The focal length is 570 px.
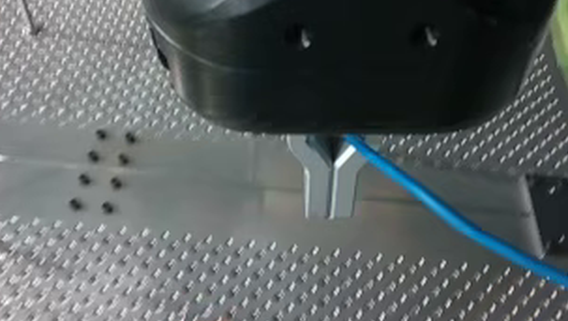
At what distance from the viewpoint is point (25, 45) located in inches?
26.66

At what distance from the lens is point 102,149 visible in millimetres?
588

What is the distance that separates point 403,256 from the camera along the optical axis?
1.756 feet

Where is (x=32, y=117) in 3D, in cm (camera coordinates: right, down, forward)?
(-26.7, -4.6, 60.8)

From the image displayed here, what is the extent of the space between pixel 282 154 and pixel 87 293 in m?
0.235

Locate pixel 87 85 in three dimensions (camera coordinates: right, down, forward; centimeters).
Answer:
(-22.1, -8.4, 64.4)

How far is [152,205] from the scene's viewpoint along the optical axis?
55.0 centimetres

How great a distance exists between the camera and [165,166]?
0.581 meters

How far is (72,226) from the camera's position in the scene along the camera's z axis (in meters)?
0.529

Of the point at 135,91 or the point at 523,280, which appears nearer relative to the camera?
the point at 523,280

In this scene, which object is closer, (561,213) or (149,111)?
(561,213)

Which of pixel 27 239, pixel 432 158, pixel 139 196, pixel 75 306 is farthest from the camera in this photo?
pixel 432 158

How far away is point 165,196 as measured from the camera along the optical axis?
558 mm

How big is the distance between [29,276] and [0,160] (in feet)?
0.459

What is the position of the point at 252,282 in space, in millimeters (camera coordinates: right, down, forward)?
(-28, 109, 506)

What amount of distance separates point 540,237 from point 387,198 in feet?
0.494

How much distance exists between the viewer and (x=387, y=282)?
1.694ft

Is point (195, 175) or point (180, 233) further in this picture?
point (195, 175)

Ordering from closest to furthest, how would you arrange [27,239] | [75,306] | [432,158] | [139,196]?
[75,306]
[27,239]
[139,196]
[432,158]

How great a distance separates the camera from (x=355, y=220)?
557 millimetres

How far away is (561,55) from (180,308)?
1.895 feet

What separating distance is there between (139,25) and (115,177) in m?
0.240

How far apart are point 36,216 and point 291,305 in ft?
0.823
